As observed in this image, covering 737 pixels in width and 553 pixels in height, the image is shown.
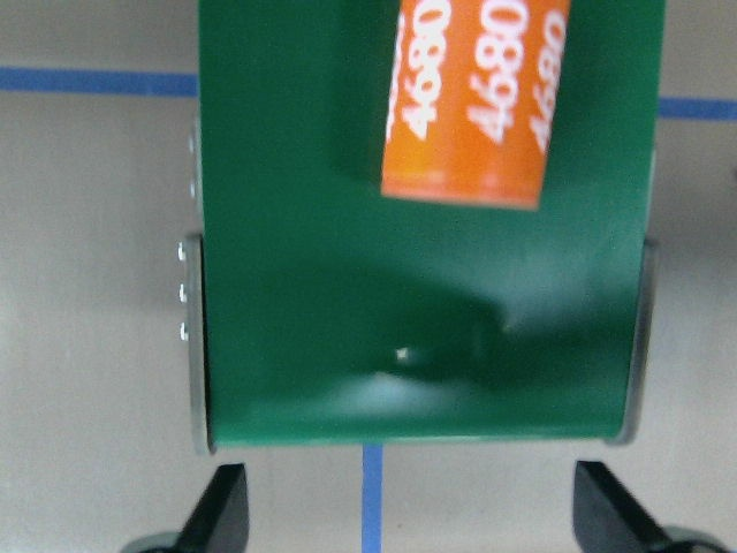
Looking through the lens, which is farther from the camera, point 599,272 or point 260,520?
point 260,520

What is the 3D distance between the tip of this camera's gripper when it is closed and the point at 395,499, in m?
0.120

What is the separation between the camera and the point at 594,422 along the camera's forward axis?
199mm

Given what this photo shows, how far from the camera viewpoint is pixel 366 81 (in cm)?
17.4

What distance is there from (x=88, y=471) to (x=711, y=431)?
1.030 feet

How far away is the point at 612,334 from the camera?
195 mm

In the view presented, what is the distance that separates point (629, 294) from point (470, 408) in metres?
0.071

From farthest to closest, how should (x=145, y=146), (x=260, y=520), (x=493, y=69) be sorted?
(x=260, y=520), (x=145, y=146), (x=493, y=69)

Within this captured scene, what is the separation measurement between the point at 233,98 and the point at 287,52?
0.023 m

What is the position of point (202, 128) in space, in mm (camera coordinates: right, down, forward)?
(-55, -49, 175)

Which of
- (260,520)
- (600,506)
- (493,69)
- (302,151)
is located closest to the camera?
(600,506)

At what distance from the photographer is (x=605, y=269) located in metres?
0.192

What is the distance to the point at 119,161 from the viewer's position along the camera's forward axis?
23.7 centimetres

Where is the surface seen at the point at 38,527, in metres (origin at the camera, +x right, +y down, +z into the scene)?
(-0.162, 0.121, 0.259)

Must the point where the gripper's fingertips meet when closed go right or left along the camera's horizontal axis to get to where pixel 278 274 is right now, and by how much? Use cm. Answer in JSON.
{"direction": "left", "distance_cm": 4.4}

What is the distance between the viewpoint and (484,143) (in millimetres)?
159

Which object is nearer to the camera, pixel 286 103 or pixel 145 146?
pixel 286 103

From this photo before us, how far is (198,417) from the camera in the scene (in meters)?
0.189

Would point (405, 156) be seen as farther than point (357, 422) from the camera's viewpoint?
No

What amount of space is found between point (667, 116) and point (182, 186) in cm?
22.7

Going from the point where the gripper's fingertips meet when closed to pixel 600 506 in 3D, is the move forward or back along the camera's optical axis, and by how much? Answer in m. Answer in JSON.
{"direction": "back", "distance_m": 0.032}

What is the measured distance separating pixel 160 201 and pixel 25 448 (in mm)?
135

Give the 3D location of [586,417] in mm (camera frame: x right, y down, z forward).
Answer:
(80, 52, 198)

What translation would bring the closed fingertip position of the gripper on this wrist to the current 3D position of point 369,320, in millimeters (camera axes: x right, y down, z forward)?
(-13, -43, 27)

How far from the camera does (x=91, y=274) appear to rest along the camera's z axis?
0.797 feet

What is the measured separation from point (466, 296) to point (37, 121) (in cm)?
19.9

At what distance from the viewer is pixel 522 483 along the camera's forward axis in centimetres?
27.2
